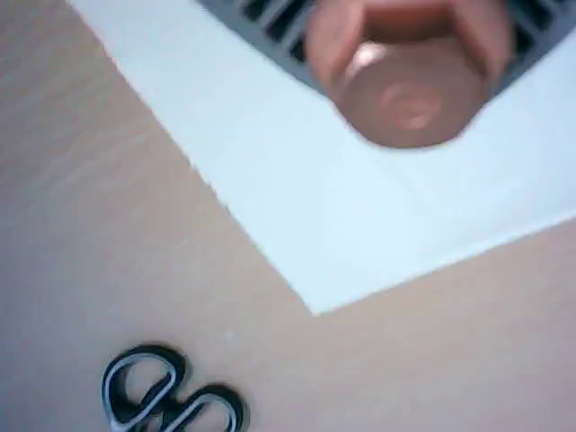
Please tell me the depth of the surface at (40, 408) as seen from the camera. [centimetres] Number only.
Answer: 25.9
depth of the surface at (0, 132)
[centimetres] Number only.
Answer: 24.4
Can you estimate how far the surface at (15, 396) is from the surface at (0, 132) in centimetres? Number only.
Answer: 16.6
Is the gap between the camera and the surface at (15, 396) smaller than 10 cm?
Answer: No
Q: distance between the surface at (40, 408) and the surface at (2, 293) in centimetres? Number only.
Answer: 7.7
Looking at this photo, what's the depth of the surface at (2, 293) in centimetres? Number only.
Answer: 26.0
